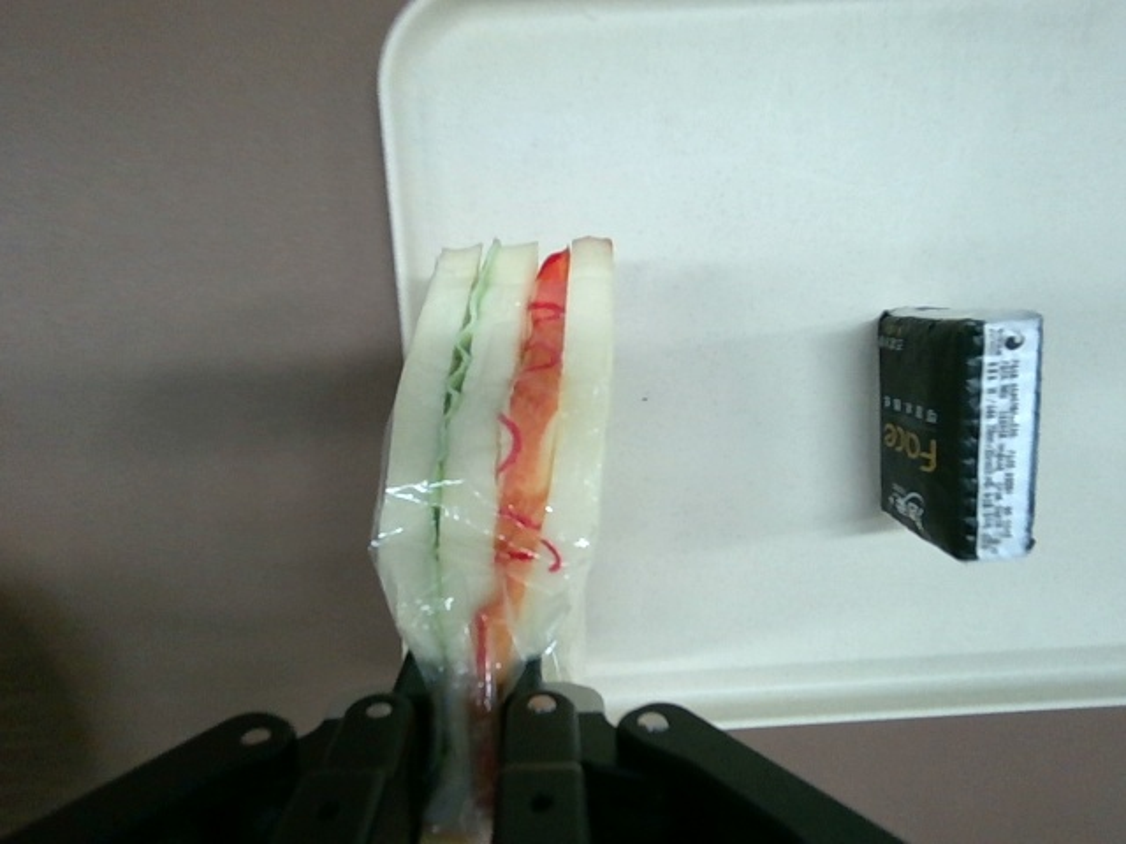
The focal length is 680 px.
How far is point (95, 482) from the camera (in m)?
0.254
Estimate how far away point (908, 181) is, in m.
0.233
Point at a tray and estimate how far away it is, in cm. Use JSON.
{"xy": [799, 167], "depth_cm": 23.2}
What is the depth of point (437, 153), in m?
0.229
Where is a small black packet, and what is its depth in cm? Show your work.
Pixel: (959, 370)
Opposite edges: (880, 434), (1037, 434)
Span in the image = 1037 - 880 = 157 px
True span ≈ 4.9 cm
Depth = focal length * true span / span in the image = 680 * 4.9 / 157 = 21.2 cm
